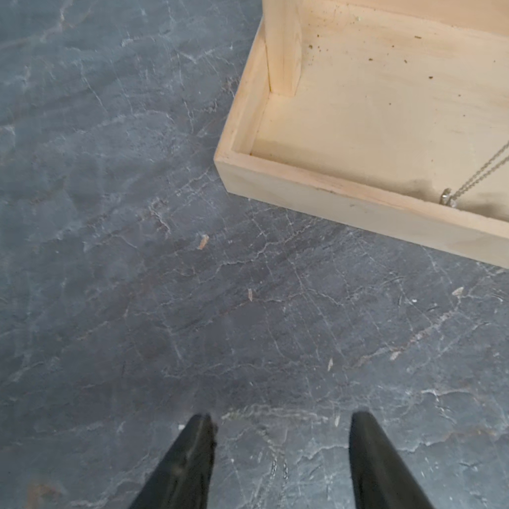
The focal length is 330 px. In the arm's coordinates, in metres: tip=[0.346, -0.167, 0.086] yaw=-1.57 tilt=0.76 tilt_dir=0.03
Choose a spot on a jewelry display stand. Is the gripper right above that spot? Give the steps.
Jewelry display stand: at (335, 186)
Spot straight below the gripper: (278, 401)
Error right in the picture ≈ 0.028 m
Error up in the picture ≈ 0.092 m
Picture right, in the arm's axes = (cos(yaw), sin(yaw)) = (cos(-1.57), sin(-1.57)) = (0.001, -1.000)
Picture up, in the arm's axes = (-sin(yaw), cos(yaw)) = (1.000, 0.001)
Move = error right · picture right + error up · picture up = 0.028 · (0.001, -1.000) + 0.092 · (1.000, 0.001) = (0.092, -0.028) m
Goal = tip + move = (0.346, -0.167) + (0.092, -0.028) = (0.438, -0.195) m
Distance to move = √(0.092² + (-0.028)²) = 0.096 m
Lined up (within 0.02 m)? 0.096 ≥ 0.02, so no
